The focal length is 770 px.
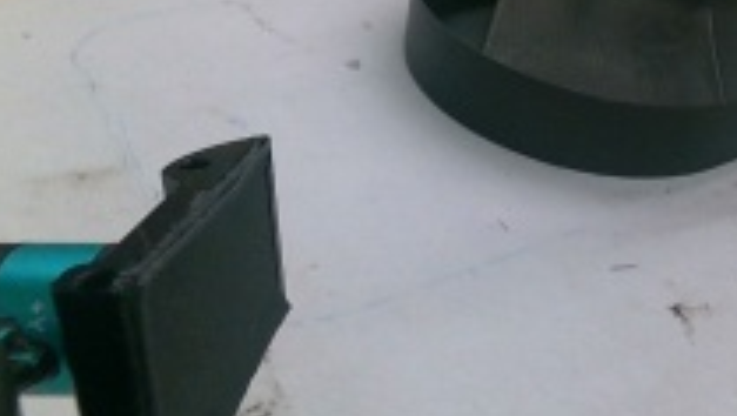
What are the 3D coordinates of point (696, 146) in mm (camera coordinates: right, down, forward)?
(113, -21, 248)

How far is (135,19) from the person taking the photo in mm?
310

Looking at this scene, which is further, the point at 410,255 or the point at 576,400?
the point at 410,255

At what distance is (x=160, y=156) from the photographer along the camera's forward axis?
0.799 feet

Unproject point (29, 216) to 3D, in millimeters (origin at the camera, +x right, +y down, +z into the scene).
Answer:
(-89, 2, 219)

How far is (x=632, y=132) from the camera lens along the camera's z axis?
0.788 feet

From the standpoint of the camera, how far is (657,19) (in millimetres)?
320

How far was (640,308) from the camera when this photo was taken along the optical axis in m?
0.206

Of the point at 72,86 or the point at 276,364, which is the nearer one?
the point at 276,364

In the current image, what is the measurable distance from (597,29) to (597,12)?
1.3cm

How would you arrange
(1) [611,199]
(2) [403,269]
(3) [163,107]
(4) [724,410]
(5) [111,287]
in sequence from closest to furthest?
(5) [111,287]
(4) [724,410]
(2) [403,269]
(1) [611,199]
(3) [163,107]

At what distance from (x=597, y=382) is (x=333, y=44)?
179 millimetres

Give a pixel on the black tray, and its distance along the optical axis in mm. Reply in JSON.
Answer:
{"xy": [675, 107], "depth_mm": 235}

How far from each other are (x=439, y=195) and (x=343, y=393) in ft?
0.259

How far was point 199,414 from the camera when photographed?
80mm

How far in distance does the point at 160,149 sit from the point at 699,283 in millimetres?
168

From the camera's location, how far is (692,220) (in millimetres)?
237

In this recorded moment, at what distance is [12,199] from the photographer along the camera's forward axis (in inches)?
8.83
